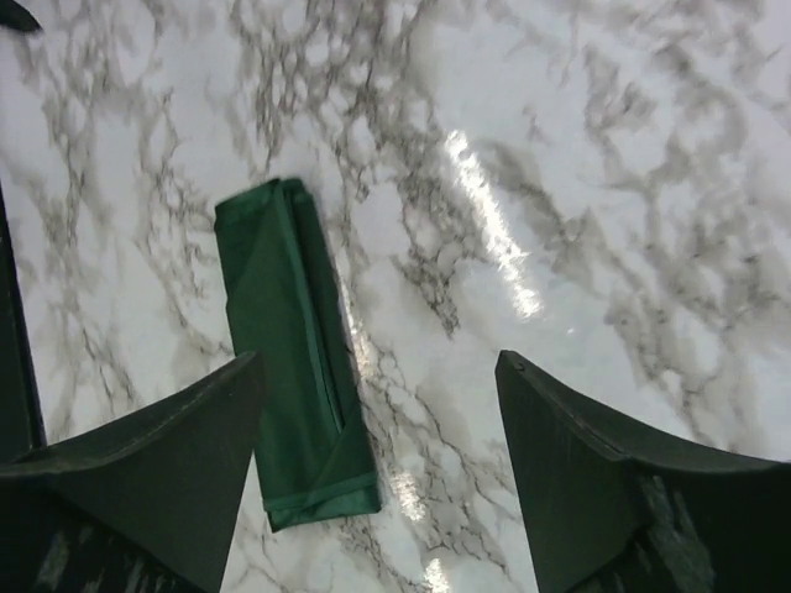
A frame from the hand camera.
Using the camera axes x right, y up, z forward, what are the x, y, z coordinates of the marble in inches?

(4.0, 3.2, 12.9)

